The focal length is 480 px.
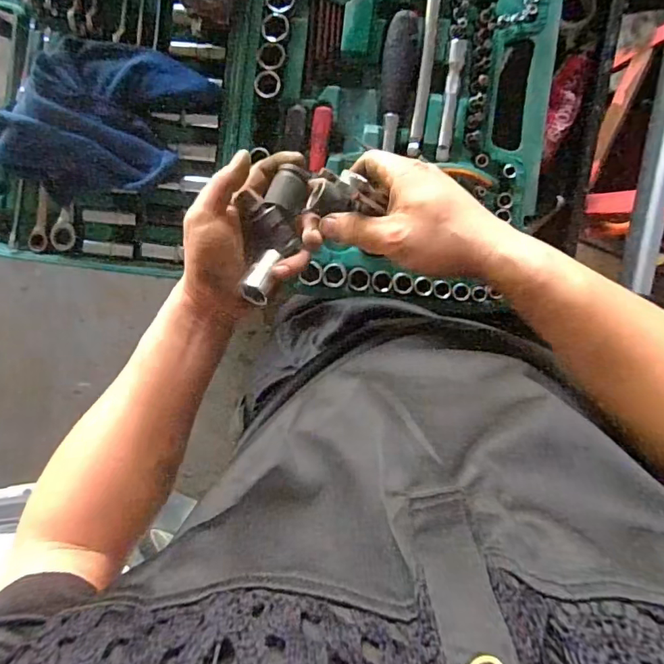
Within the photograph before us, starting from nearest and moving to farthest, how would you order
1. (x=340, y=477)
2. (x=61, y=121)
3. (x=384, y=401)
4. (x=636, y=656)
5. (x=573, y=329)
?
(x=636, y=656)
(x=340, y=477)
(x=384, y=401)
(x=573, y=329)
(x=61, y=121)

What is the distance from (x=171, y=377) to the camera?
36.3 cm

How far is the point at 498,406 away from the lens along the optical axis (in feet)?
0.907

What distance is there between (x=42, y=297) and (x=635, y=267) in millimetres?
1327

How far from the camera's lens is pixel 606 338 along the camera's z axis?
325mm

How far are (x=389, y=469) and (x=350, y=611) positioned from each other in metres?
0.066

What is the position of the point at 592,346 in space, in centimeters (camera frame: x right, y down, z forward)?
(16.3, 0.4, 33.4)

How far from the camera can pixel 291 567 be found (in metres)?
0.203

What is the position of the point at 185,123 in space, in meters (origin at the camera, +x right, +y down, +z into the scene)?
(-0.159, -0.227, 0.476)

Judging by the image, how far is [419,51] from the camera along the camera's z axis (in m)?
0.461

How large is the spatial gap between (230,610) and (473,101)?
46.6cm

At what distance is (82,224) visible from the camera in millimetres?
495

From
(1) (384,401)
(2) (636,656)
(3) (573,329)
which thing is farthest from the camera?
(3) (573,329)

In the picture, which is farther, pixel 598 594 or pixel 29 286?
pixel 29 286

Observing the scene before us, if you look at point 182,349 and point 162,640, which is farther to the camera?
point 182,349

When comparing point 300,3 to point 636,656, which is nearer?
point 636,656

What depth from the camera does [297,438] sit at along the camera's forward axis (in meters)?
0.284

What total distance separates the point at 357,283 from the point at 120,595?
0.356m

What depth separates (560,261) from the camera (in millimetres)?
336

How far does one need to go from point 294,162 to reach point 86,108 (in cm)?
24.6

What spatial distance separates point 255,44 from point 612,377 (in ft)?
1.387

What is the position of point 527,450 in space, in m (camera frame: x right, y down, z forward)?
(0.090, 0.052, 0.253)

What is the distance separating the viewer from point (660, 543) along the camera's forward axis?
234 mm
